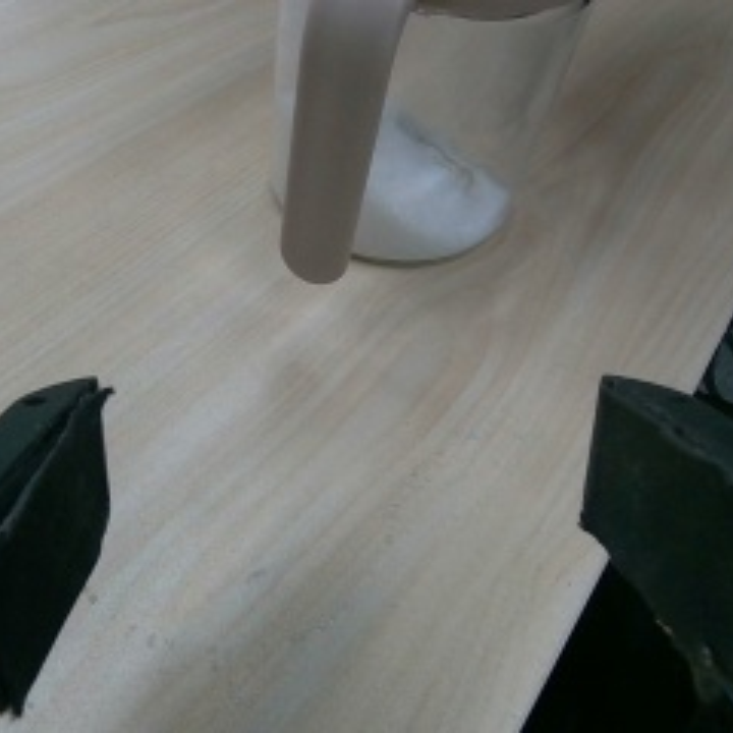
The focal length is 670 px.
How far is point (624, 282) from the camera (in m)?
0.20
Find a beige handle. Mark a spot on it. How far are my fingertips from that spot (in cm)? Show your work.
Where the fingertips would meet: pixel (353, 410), depth ≈ 11.4 cm
Beige handle: pixel (361, 32), depth ≈ 11.8 cm
Ahead = object depth − fingertip depth = 11.8 − 11.4 = 0.4 cm
Right of the fingertips ≈ 0.2 cm
Down from the fingertips ≈ -6.8 cm
Distance = √(ahead² + right² + down²) = √(0.4² + 0.2² + (-6.8)²) = 6.8 cm
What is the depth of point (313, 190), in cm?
14.3
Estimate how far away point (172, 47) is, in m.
0.26
